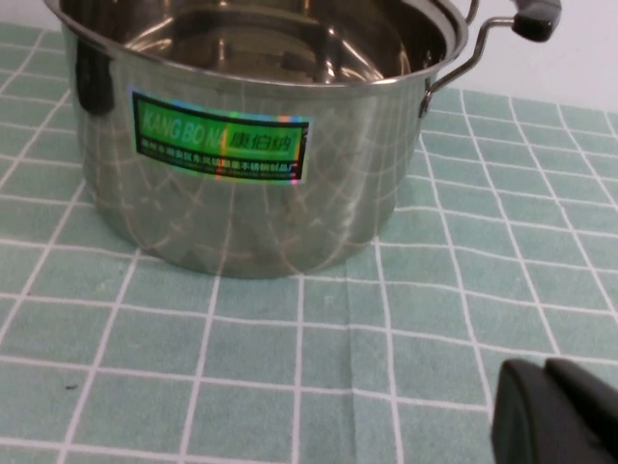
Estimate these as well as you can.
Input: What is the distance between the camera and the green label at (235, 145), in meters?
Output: 0.273 meters
